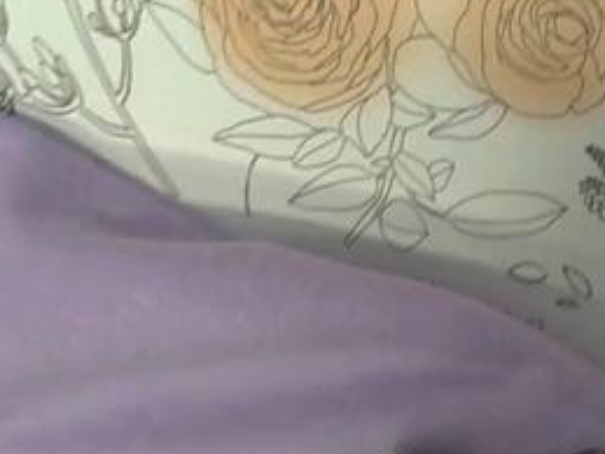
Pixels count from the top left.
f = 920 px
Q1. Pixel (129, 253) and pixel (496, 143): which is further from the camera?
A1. The more distant is pixel (129, 253).

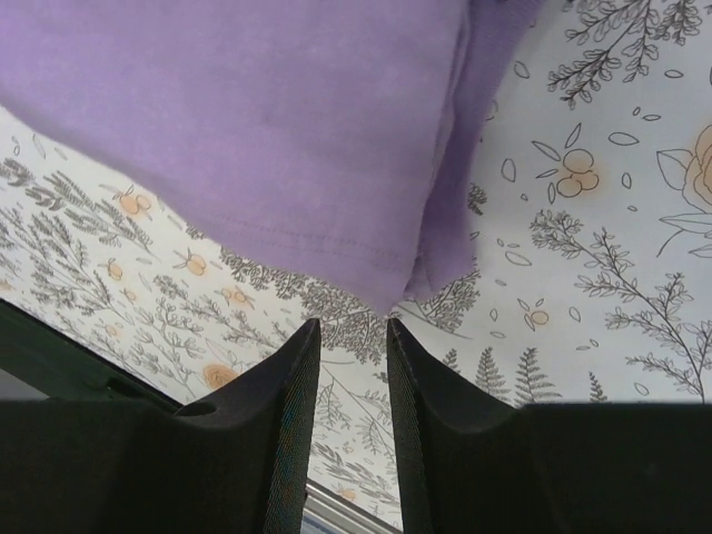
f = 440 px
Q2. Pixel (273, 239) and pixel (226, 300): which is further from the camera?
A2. The more distant is pixel (226, 300).

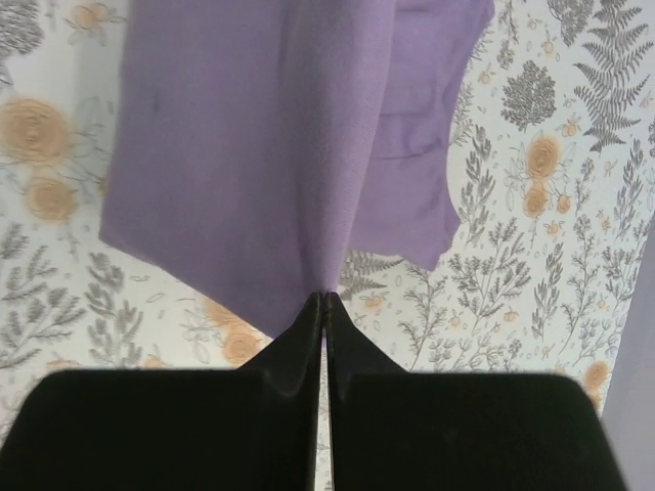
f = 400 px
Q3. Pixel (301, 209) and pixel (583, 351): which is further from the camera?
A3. The more distant is pixel (583, 351).

